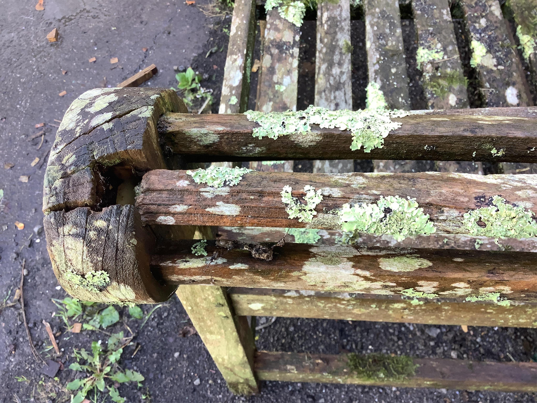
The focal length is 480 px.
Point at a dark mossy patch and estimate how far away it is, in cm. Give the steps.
Pixel: (382, 366)
Opposite edges: (348, 363), (415, 369)
Apparent size = √((415 − 348)² + (369 − 363)²) = 67 px
Actual size ≈ 11.7 cm
Distance from the camera = focal length × actual size ÷ apparent size = 480 × 11.7 ÷ 67 = 83.8 cm
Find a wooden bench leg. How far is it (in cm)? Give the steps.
Pixel: (222, 334)
Opposite edges: (195, 286), (254, 392)
Apparent size = √((254 − 195)² + (392 − 286)²) = 121 px
Actual size ≈ 18.1 cm
Distance from the camera = focal length × actual size ÷ apparent size = 480 × 18.1 ÷ 121 = 71.8 cm
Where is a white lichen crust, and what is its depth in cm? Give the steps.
Pixel: (325, 118)
Opposite edges: (246, 116), (399, 126)
Apparent size = √((399 − 246)² + (126 − 116)²) = 153 px
Actual size ≈ 15.6 cm
Distance from the camera = focal length × actual size ÷ apparent size = 480 × 15.6 ÷ 153 = 48.9 cm
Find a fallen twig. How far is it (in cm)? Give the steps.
Pixel: (24, 317)
Opposite edges: (23, 259), (37, 361)
Apparent size = √((37 − 23)² + (361 − 259)²) = 103 px
Actual size ≈ 21.8 cm
Distance from the camera = focal length × actual size ÷ apparent size = 480 × 21.8 ÷ 103 = 101.6 cm
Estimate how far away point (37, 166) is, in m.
1.24
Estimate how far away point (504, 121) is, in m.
0.48
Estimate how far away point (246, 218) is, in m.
0.43
